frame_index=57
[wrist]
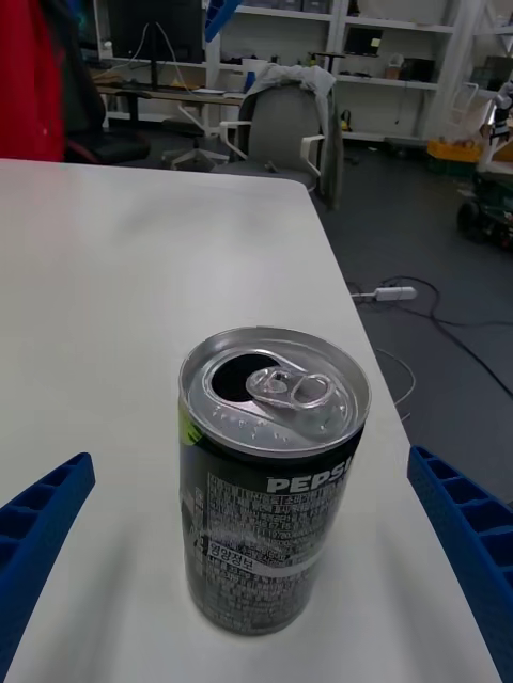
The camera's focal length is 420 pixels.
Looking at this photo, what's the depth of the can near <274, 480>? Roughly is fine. The can near <274, 480> lies at roughly 0.1 m from the camera.
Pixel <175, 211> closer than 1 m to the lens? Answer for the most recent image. yes
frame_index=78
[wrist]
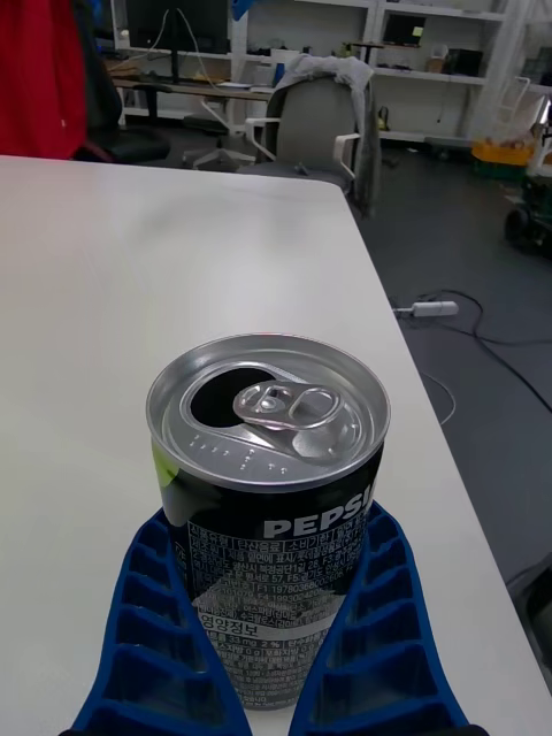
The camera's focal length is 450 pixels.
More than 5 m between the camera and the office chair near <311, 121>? no
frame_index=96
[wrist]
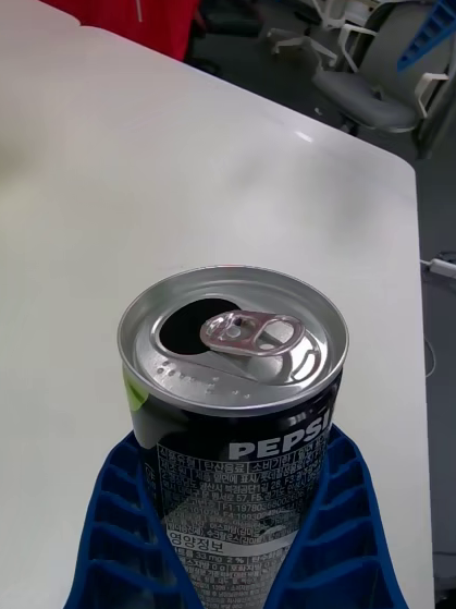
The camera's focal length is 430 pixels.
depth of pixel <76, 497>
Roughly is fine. The estimated depth of pixel <76, 497> from the camera is 0.2 m.
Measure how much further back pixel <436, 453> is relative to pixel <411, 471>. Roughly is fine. The extra depth of pixel <436, 453> over pixel <411, 471> is 1.0 m.
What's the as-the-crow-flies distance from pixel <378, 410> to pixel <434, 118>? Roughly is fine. Measured point to point, pixel <378, 410> and pixel <434, 118> are 2.3 m apart.
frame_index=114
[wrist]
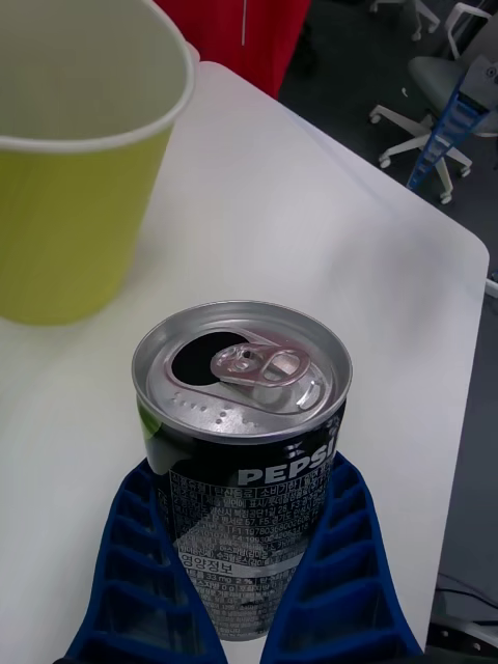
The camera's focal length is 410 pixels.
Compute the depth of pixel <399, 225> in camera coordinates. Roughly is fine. The depth of pixel <399, 225> is 0.7 m.
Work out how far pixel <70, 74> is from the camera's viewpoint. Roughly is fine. Pixel <70, 74> is at a depth of 0.3 m.
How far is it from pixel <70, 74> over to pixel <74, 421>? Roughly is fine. The distance of pixel <70, 74> from pixel <74, 421> is about 0.3 m.
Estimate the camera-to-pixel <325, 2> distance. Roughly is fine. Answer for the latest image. The estimated depth of pixel <325, 2> from the camera is 2.9 m.
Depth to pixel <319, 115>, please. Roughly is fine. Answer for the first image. Pixel <319, 115> lies at roughly 2.2 m from the camera.
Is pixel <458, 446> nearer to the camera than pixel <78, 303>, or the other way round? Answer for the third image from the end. Looking at pixel <78, 303> and pixel <458, 446>, what sits nearer the lens is pixel <78, 303>.
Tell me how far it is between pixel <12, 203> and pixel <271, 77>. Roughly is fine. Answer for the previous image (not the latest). Pixel <12, 203> and pixel <271, 77> sit about 3.2 m from each other.
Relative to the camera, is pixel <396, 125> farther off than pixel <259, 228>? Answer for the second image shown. yes
